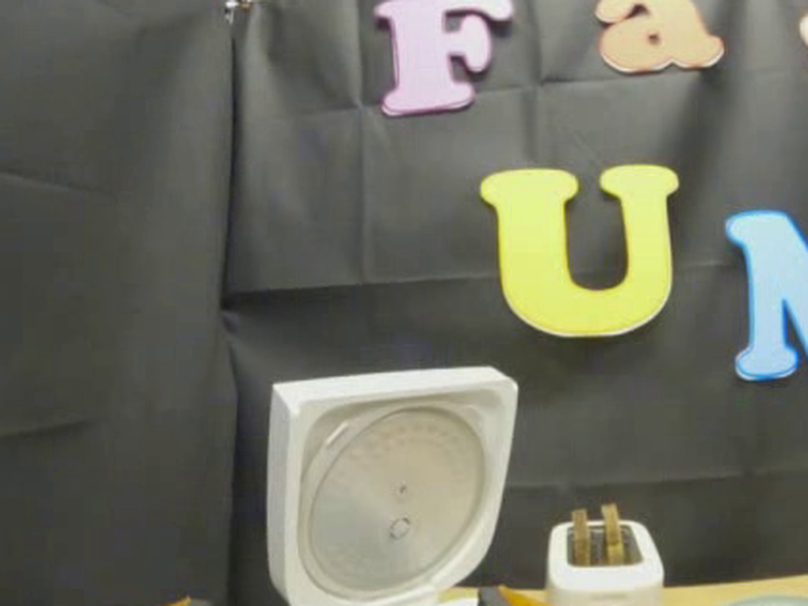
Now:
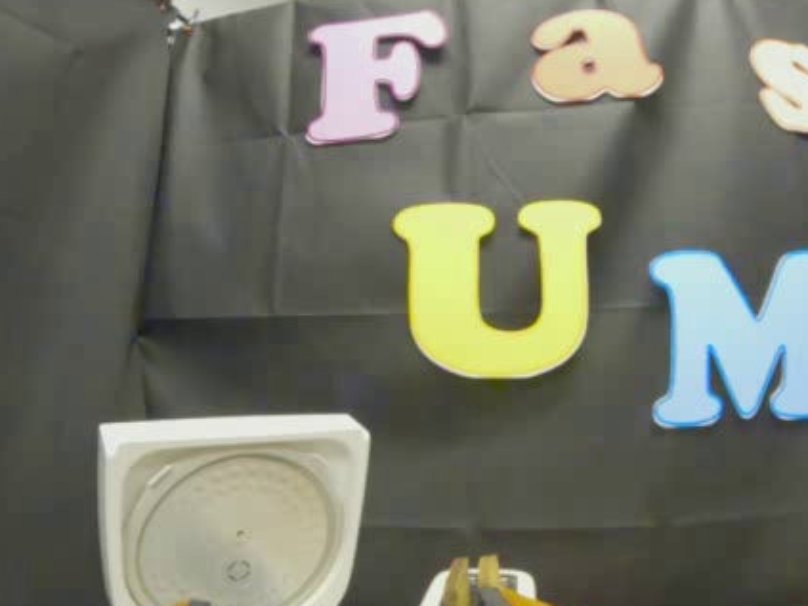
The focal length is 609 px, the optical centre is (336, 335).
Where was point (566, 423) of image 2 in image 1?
[655, 378]
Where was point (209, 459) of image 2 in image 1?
[380, 414]
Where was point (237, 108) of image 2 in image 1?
[308, 82]
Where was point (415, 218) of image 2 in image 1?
[500, 184]
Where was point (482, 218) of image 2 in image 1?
[565, 183]
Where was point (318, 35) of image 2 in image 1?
[384, 10]
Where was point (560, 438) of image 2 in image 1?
[652, 394]
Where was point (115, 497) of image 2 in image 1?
[296, 456]
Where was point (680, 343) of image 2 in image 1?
[758, 298]
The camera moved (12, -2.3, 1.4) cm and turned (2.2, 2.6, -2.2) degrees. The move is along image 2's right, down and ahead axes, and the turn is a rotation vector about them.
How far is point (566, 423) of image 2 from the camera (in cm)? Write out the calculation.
Same point in image 1: (655, 378)
Lens distortion: too large to triangulate
Depth ≈ 92.0 cm
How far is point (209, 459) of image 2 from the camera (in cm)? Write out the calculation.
Same point in image 1: (380, 414)
Lens distortion: too large to triangulate
Depth ≈ 49.6 cm
